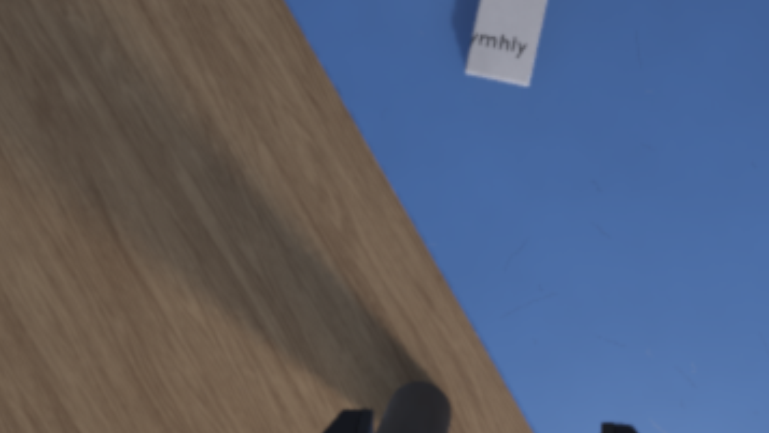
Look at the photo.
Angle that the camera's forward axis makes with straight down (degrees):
9 deg
